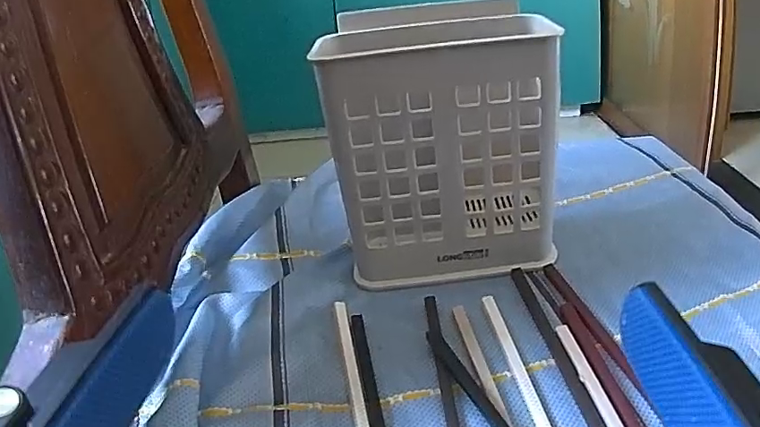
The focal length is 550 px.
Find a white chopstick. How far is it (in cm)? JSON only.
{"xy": [491, 307], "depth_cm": 32.5}
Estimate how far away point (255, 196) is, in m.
0.468
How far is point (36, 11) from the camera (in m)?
0.217
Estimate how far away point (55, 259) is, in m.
0.193
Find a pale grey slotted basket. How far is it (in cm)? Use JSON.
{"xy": [441, 101], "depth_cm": 31.7}
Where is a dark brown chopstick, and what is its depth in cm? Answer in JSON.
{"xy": [431, 303], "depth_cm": 33.9}
